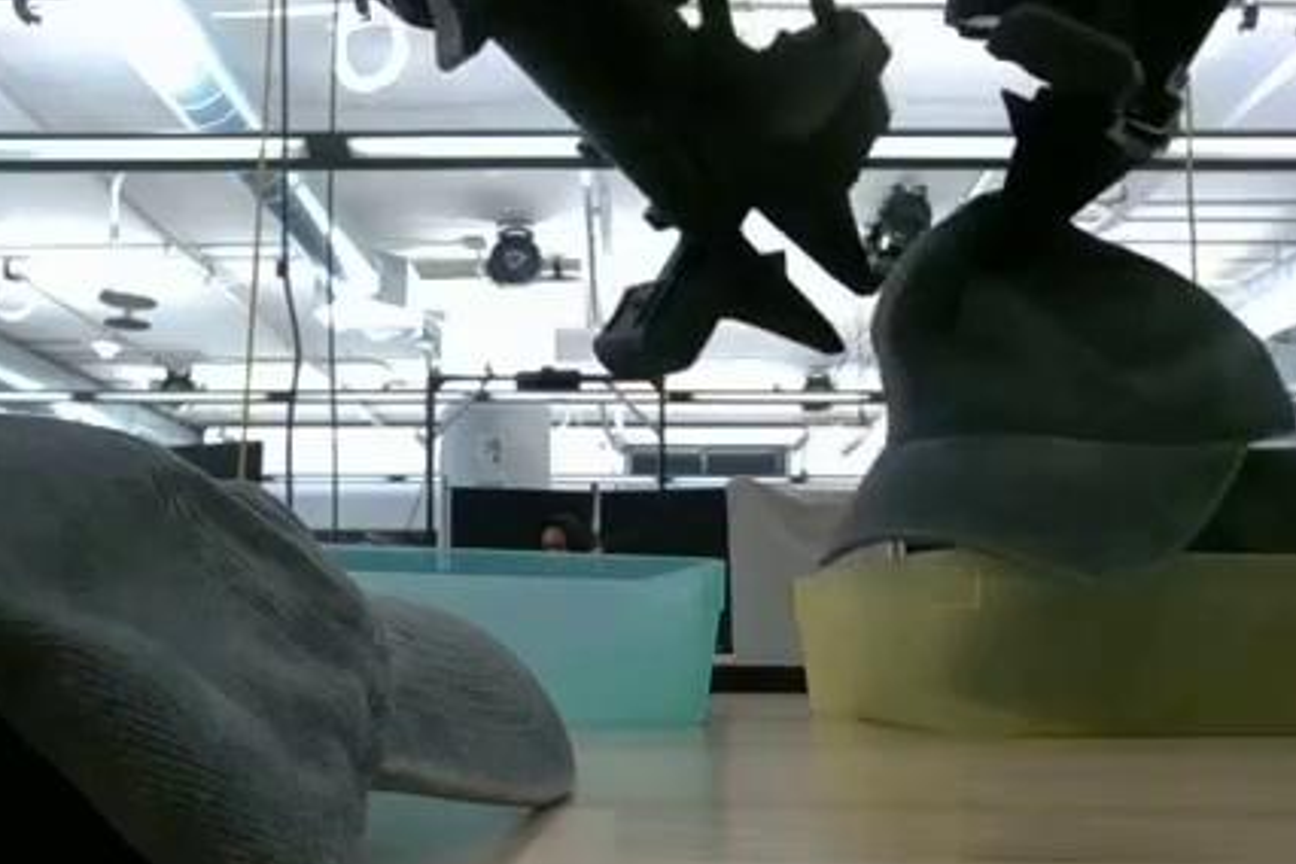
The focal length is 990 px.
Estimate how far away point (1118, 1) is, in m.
0.411
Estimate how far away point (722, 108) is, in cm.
36.0
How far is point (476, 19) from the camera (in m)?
0.342
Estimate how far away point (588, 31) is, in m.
0.351
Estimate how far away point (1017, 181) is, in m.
0.457
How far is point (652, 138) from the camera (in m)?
0.376
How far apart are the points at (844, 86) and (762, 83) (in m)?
0.035
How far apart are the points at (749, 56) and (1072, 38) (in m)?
0.120
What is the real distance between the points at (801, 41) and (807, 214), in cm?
9.6
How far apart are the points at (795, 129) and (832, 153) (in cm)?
1.6
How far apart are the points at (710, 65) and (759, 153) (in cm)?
4.9
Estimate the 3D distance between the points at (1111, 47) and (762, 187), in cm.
13.6
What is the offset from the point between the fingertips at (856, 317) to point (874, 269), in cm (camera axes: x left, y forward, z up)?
-0.7, -0.6, 2.1
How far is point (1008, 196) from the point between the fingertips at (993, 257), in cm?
3.2
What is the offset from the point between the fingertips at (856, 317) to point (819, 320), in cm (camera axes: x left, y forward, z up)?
2.2, -2.3, -0.6
